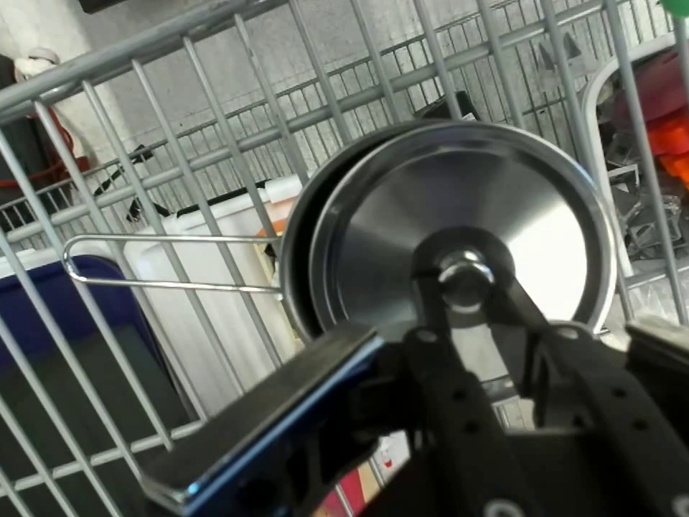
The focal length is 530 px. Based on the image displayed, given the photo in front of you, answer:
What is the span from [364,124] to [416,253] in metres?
0.654

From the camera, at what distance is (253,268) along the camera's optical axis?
0.642 metres

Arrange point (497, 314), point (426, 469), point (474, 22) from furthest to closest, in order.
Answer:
point (474, 22), point (497, 314), point (426, 469)

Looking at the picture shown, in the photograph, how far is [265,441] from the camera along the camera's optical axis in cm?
9.5

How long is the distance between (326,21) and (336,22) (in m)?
0.016

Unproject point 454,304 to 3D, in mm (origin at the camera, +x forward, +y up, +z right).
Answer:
(173, -15, 37)

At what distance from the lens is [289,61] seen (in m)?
0.847

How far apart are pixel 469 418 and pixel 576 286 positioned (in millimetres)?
116

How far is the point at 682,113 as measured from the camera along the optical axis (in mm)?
505

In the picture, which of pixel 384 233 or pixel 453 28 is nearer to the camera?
pixel 384 233

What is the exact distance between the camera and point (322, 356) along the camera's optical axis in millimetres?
119

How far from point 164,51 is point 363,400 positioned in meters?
0.164

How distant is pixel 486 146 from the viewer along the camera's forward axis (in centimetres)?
17.7

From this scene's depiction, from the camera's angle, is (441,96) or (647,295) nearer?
(647,295)

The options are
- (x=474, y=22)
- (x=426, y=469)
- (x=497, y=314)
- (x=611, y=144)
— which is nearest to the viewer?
(x=426, y=469)

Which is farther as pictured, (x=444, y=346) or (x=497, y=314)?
(x=497, y=314)

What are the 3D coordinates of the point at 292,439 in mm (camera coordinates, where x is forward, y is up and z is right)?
(101, -35, -10)

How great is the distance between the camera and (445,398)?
97 millimetres

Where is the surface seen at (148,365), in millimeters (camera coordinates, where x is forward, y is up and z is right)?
(658, -130, -237)

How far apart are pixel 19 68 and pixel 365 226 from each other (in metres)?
0.916

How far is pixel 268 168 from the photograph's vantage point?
0.854 meters

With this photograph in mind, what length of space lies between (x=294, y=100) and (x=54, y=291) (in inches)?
16.61

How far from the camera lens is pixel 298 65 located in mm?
847
